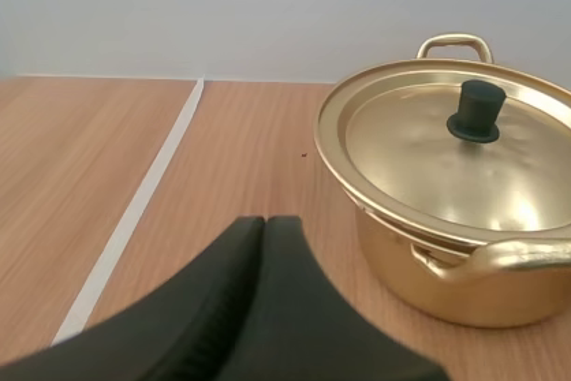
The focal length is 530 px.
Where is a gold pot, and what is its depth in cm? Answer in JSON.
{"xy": [496, 208], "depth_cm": 23.7}
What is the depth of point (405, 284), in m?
0.264
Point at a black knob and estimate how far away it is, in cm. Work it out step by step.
Pixel: (481, 99)
Edge pixels: (470, 141), (485, 81)
Apparent size = sqrt((485 - 470)**2 + (141 - 81)**2) = 62 px
True size ~ 3.2 cm
Distance = focal length * true size / apparent size = 530 * 3.2 / 62 = 27.4 cm
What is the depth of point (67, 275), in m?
0.295
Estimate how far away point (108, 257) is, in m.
0.306
